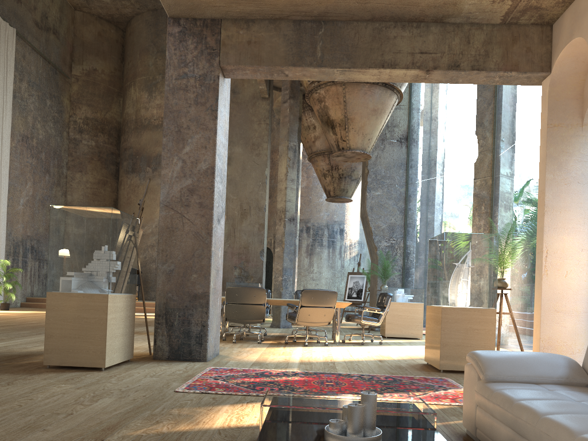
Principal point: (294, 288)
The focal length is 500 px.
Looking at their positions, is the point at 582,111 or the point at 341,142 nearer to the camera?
the point at 582,111

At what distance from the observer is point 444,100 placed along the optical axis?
1126 inches

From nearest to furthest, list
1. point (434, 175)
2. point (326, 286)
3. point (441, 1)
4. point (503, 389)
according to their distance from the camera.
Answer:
point (503, 389) → point (441, 1) → point (326, 286) → point (434, 175)

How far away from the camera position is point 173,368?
5.07m

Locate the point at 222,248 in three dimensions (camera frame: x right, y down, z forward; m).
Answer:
(-0.89, -0.49, 6.27)

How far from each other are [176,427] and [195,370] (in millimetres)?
2146

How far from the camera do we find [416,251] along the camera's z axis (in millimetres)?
57168

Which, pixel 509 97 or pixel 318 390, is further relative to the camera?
pixel 509 97

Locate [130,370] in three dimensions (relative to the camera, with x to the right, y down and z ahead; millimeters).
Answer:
(-1562, 783, 4826)

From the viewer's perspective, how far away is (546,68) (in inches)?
217

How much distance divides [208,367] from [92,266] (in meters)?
24.5

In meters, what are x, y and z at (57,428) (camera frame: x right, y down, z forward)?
(-1.30, 0.77, 2.78)

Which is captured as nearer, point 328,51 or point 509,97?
point 328,51

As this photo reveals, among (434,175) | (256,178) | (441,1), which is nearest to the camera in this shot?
(441,1)

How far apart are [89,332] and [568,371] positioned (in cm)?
396

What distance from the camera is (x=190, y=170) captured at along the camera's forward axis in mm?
5656

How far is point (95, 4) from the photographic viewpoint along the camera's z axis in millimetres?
19272

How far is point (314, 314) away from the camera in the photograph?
25.5ft

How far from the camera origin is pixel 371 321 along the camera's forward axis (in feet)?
27.6

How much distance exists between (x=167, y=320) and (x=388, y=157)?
8120mm

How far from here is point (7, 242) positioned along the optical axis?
16.0 m

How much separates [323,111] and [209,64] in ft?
15.6

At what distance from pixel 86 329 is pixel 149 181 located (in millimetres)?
2105
